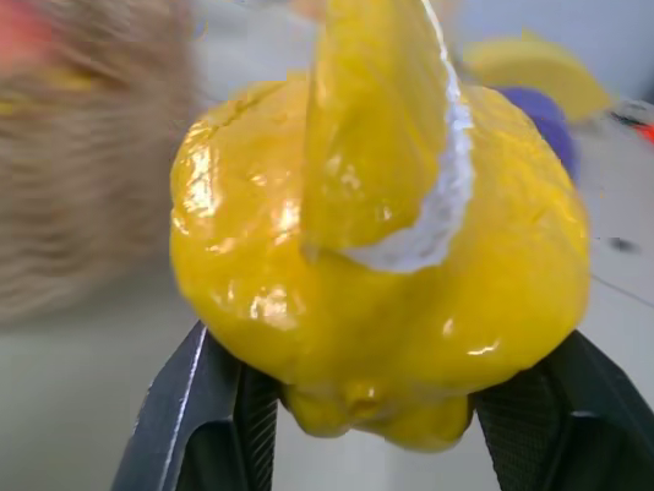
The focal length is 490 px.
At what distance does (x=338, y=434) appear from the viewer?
6.9 cm

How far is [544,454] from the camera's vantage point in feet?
0.204

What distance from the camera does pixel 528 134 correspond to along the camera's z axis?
0.076 m

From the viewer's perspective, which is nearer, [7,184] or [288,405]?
[288,405]

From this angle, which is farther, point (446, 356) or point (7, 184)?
point (7, 184)

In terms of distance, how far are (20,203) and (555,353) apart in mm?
158

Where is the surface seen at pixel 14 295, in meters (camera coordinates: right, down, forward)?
(-0.114, 0.018, 0.173)

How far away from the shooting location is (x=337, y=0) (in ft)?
0.201

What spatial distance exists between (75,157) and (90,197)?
0.019m

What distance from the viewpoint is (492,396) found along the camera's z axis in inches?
2.93

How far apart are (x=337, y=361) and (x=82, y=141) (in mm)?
136

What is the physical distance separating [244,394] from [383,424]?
20mm

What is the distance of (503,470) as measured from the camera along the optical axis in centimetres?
7.6

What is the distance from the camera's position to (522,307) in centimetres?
5.7

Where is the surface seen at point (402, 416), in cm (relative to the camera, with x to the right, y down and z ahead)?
(1.0, 2.3, 6.6)

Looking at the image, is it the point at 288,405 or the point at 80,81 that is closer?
the point at 288,405

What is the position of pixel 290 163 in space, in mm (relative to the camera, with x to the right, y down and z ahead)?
(-5, -11, 63)

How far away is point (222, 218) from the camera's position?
0.202 ft

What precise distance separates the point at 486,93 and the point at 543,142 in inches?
0.50

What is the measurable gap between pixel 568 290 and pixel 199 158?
52 mm

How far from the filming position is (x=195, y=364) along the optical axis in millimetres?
62
